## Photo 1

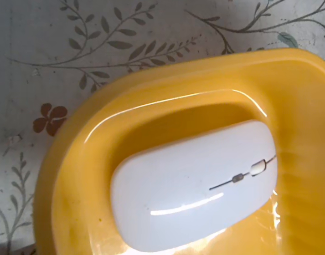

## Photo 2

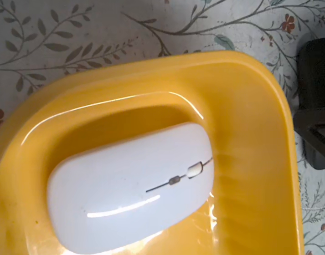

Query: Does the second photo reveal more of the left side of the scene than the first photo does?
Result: no
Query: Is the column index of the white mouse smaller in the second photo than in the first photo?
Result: yes
